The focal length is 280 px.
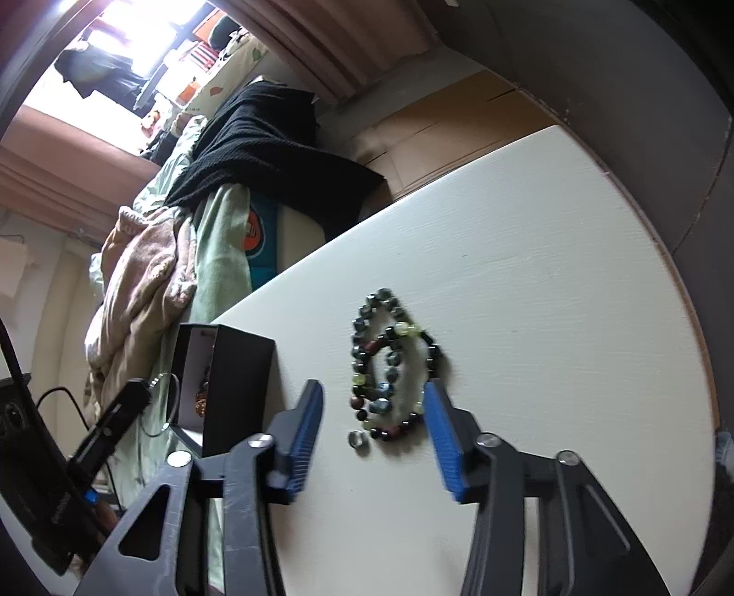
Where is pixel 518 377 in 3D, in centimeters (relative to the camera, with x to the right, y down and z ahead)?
(7.7, 3.2, 13.1)

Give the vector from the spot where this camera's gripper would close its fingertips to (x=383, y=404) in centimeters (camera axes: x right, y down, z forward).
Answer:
(0.6, 1.5, 2.9)

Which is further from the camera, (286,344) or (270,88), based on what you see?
(270,88)

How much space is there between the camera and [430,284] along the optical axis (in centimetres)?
17.5

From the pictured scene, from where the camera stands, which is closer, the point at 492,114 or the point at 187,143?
the point at 492,114

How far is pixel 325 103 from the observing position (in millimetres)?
1146

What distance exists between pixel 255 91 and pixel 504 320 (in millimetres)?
1117

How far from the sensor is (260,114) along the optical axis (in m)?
0.69

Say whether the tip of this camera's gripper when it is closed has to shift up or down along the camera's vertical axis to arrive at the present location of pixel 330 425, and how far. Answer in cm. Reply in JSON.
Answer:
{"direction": "down", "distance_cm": 4.2}

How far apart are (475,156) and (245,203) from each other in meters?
0.63

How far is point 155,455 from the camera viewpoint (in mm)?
375

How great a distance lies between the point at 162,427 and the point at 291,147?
2.276ft

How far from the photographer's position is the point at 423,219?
190 mm

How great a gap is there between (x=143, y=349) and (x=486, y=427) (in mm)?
567

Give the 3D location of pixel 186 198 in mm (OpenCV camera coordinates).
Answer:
(-421, -265, 501)

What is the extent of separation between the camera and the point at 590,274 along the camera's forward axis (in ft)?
0.39

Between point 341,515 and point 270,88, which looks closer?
point 341,515

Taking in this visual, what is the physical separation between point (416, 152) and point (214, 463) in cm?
96.8

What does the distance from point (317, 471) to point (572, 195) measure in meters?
0.26

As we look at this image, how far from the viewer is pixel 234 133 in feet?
1.88

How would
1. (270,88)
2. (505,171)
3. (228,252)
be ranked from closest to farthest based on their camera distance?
(505,171)
(228,252)
(270,88)

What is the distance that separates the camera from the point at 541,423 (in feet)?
0.38

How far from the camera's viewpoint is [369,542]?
14.5 cm

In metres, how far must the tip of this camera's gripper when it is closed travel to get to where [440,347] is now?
0.05

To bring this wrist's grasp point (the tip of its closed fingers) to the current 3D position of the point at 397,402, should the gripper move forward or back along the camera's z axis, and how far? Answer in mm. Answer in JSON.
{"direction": "forward", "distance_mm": 37}

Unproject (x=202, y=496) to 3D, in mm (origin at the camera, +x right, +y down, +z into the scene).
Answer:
(-52, 55, 62)

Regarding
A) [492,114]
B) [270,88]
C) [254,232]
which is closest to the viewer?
[254,232]
